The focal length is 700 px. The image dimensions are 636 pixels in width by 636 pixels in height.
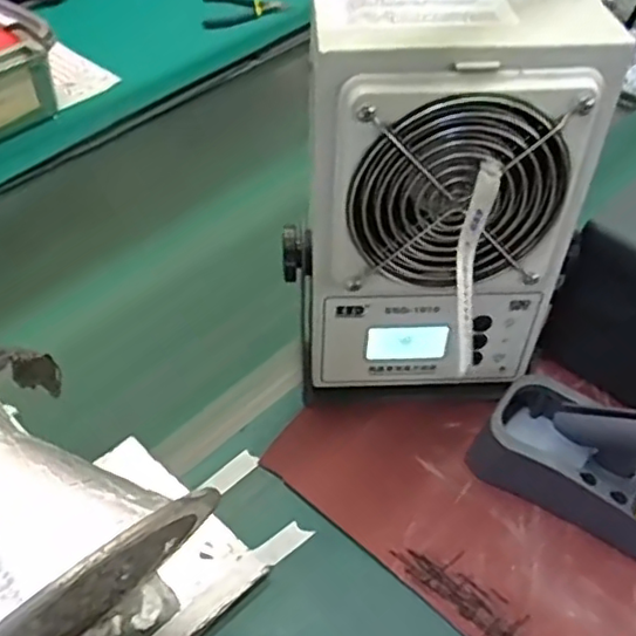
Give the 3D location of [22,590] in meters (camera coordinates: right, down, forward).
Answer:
(-0.107, 0.099, 0.240)

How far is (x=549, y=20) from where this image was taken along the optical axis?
1.263 feet

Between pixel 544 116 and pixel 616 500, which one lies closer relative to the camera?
pixel 544 116

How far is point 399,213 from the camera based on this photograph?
1.299 ft

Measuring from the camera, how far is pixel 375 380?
19.39 inches

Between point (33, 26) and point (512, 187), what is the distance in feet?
1.918

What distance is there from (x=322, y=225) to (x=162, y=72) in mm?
557

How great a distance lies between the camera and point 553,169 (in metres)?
0.379

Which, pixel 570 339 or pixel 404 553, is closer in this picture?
pixel 404 553

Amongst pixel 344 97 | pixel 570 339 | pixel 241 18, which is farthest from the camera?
pixel 241 18

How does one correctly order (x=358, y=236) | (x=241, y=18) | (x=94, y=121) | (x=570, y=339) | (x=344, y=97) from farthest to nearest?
1. (x=241, y=18)
2. (x=94, y=121)
3. (x=570, y=339)
4. (x=358, y=236)
5. (x=344, y=97)

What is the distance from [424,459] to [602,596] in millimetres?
137

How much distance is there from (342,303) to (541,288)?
0.123 m

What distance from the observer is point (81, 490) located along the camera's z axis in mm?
274

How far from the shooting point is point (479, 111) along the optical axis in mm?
360

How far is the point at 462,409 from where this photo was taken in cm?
50.0

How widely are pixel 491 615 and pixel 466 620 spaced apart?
16 millimetres

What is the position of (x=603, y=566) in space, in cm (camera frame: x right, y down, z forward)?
(17.7, 15.5, 42.6)

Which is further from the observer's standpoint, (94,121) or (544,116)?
(94,121)

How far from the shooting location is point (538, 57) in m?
0.347

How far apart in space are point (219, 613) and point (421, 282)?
0.740 ft

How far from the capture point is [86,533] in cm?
25.8

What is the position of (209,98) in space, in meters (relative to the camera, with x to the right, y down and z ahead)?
(-0.128, -0.251, 0.853)
